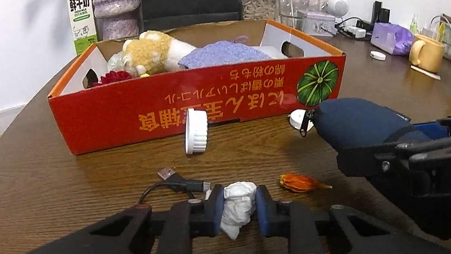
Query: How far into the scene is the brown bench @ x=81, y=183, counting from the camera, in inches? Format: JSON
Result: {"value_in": 7.5}
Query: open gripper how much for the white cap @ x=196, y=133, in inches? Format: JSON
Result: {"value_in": 0.7}
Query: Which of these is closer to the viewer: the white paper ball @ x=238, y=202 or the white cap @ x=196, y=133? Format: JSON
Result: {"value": "white paper ball"}
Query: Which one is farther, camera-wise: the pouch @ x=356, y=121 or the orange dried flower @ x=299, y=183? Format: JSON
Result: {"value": "orange dried flower"}
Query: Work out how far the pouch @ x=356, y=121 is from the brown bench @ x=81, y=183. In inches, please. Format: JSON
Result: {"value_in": 9.4}
